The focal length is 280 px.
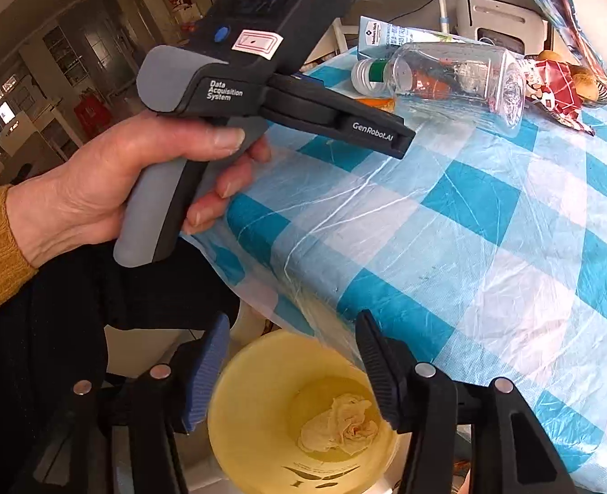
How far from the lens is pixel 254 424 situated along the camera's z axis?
0.344 m

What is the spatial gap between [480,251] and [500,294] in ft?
0.086

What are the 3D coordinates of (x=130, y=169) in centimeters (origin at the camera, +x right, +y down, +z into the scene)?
(-7.4, -3.4, 9.9)

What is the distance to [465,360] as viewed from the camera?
97 millimetres

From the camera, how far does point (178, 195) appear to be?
5.37 inches

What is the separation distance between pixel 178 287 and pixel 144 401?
321 mm

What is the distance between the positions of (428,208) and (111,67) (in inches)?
212.27

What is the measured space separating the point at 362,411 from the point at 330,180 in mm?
416

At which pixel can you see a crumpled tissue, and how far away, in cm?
(340,425), 41.1 cm

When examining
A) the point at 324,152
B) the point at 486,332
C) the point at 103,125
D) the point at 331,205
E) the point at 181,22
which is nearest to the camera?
the point at 486,332

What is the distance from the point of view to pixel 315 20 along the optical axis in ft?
0.295

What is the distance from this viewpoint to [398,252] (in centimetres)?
13.8

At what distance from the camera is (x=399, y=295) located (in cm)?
12.3

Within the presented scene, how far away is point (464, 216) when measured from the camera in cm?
14.0

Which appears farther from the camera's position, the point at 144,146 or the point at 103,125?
the point at 103,125

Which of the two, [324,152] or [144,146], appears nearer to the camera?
[144,146]

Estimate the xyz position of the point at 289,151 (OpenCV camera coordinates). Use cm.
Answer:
(-1.1, -7.6, 21.4)

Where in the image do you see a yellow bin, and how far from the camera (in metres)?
(248, 434), 0.313 metres

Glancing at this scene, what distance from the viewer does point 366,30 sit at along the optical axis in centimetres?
19.9
